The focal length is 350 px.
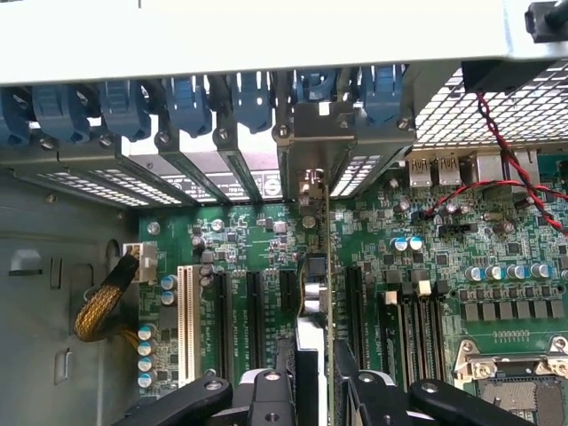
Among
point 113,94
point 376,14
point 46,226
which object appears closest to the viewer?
point 376,14

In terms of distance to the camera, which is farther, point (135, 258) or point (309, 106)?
point (135, 258)

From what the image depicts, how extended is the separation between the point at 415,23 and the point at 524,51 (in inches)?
1.01

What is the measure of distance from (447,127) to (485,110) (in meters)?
0.055

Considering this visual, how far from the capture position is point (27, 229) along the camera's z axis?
141 mm

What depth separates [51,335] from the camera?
0.153m

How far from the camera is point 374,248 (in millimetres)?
221

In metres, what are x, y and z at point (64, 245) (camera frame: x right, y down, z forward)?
(-0.104, 0.013, 0.164)

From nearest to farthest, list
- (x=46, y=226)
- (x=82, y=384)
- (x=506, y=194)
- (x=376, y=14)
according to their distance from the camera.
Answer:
1. (x=376, y=14)
2. (x=46, y=226)
3. (x=82, y=384)
4. (x=506, y=194)

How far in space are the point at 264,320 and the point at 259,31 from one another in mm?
175

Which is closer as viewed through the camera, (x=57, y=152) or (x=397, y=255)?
(x=57, y=152)

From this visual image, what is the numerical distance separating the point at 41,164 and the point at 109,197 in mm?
61

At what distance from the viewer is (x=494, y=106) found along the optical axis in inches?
5.64

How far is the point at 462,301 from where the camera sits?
215mm

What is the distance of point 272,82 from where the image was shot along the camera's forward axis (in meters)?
0.112

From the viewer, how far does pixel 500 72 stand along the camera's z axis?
0.088 metres

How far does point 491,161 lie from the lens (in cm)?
19.8

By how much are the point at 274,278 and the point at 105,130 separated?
13.5 centimetres

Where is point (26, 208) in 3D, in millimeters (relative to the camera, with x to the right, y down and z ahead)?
(-104, -4, 140)

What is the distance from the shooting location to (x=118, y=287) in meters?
0.160

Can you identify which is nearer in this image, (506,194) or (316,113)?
(316,113)

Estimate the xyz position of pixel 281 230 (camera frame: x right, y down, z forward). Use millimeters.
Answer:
(-1, 8, 223)
